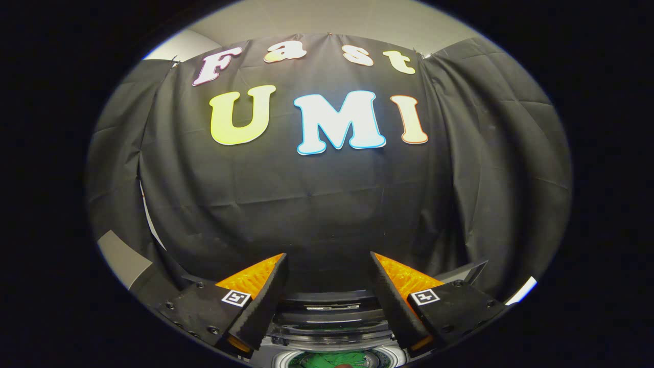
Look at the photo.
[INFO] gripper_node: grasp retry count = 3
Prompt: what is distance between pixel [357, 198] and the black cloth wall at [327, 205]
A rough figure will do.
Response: 5 in.

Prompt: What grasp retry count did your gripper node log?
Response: The logged grasp retry count is 3.

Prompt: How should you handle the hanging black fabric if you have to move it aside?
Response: Pinch an edge and pull gently.

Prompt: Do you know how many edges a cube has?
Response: Twelve edges

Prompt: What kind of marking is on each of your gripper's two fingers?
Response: Each finger carries a small square black-and-white marker.

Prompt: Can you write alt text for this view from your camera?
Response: Fisheye view of two orange-and-black gripper fingers in front of a black curtain with colourful letters spelling "Fast UMI".

